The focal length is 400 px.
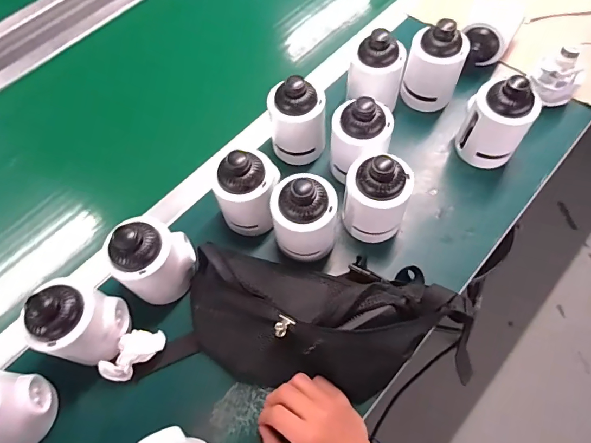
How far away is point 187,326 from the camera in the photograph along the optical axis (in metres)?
0.478

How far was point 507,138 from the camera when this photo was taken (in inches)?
20.57

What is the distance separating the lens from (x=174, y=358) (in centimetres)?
46.9

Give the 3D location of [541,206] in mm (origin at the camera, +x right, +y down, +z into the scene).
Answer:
(858, -52, 1393)

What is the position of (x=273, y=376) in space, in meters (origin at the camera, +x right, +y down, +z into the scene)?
(-0.024, 0.168, 0.432)

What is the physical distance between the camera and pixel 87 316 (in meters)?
0.404

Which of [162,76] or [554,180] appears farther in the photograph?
[554,180]

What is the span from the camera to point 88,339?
16.46 inches

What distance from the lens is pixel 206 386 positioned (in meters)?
0.453

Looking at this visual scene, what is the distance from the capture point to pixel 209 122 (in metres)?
1.090

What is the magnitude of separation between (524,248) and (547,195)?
9.89 inches

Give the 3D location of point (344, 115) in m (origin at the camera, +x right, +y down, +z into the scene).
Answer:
(0.061, -0.133, 0.500)

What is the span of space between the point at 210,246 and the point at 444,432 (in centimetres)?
89.8

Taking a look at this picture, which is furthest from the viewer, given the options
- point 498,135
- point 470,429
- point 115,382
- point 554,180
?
point 554,180

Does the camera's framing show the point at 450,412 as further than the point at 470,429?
No

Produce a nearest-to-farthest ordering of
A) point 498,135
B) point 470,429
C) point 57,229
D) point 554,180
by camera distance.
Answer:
1. point 498,135
2. point 57,229
3. point 470,429
4. point 554,180

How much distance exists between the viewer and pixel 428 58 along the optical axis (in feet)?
1.792

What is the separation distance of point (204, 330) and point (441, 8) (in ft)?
2.256

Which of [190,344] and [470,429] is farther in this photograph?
[470,429]

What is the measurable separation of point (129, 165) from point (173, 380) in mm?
656

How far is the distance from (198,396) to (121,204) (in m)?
0.661

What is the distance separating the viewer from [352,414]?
41.3cm

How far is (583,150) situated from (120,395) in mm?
1629
